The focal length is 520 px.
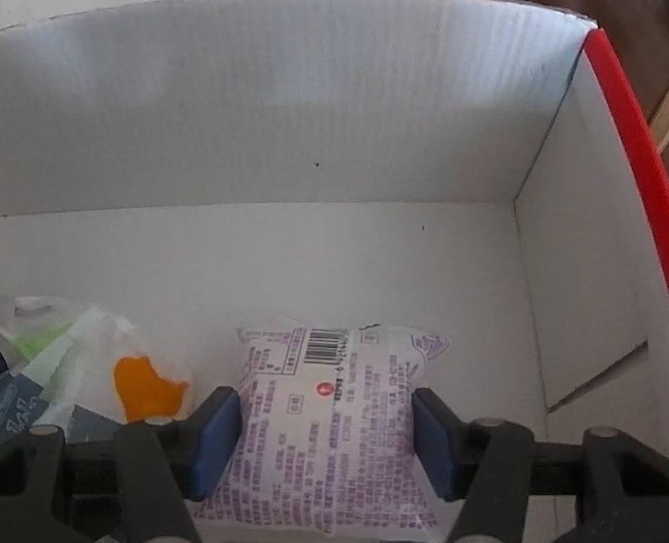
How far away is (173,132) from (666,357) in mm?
184

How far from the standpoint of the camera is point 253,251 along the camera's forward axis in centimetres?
22.5

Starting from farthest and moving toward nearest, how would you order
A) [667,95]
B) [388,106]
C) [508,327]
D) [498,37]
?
[667,95] → [508,327] → [388,106] → [498,37]

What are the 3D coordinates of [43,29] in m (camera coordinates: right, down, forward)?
(-0.098, -0.082, 0.145)

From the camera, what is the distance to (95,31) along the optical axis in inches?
5.88

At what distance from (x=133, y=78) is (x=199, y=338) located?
0.343 ft

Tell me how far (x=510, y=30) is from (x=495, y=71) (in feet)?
0.061

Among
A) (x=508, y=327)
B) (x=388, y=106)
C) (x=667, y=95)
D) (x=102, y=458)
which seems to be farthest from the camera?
(x=667, y=95)

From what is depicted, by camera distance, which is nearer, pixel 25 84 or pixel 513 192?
pixel 25 84

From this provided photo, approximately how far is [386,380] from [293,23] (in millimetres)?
112

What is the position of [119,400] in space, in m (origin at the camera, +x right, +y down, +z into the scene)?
(-0.067, 0.040, 0.151)

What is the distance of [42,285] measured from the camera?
21.6cm

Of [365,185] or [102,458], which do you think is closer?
[102,458]

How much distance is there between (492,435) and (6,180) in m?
0.227

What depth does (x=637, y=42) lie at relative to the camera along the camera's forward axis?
1542mm

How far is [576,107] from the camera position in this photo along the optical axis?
0.164 meters

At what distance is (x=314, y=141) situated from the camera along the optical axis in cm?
20.3

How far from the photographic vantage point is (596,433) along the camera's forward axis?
0.086 meters

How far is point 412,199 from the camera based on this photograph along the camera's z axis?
235 millimetres

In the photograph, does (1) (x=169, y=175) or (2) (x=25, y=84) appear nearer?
(2) (x=25, y=84)

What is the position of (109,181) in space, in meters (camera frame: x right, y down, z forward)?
(-0.099, -0.040, 0.216)

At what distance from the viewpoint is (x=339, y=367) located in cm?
13.9

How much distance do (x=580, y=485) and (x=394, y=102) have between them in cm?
14.5
